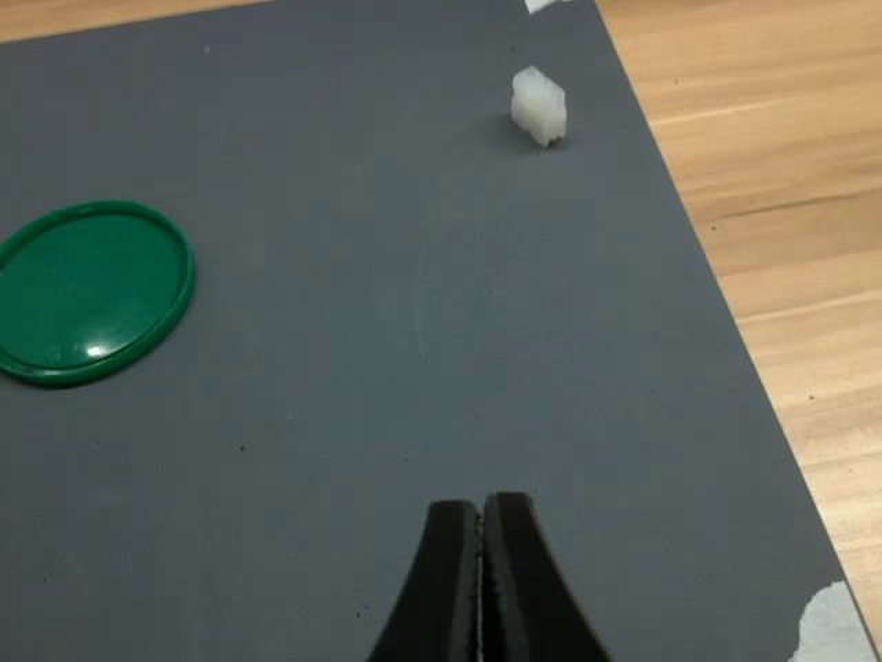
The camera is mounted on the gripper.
(1) To land on the white terminal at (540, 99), should the green lid move up or down on screen?
Solution: up
(2) Is the white terminal wider than 2 inches in width? (yes/no)
Solution: no
(3) In terms of the image's left and right, which way does the white terminal go to reach the green lid?
Solution: left
